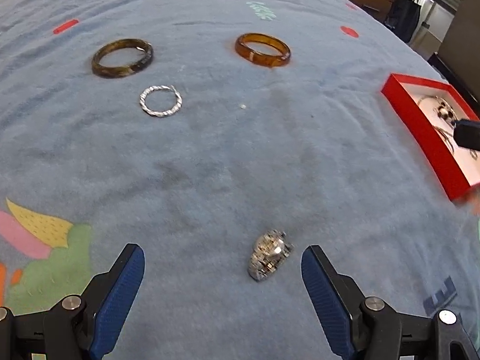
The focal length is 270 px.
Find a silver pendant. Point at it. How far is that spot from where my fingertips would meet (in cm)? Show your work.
Where the fingertips would meet: pixel (222, 248), depth ≈ 13.1 cm
Silver pendant: pixel (272, 247), depth ≈ 19.6 cm
Ahead = object depth - fingertip depth = 19.6 - 13.1 = 6.5 cm
Right of the fingertips ≈ 3.7 cm
Down from the fingertips ≈ 1.8 cm
Distance = √(ahead² + right² + down²) = √(6.5² + 3.7² + 1.8²) = 7.7 cm
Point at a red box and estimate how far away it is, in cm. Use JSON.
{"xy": [399, 84], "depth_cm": 31.4}
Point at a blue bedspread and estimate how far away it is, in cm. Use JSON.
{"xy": [13, 170], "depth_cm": 18.8}
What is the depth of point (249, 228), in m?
0.203
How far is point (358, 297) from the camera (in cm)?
7.6
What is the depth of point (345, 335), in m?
0.065
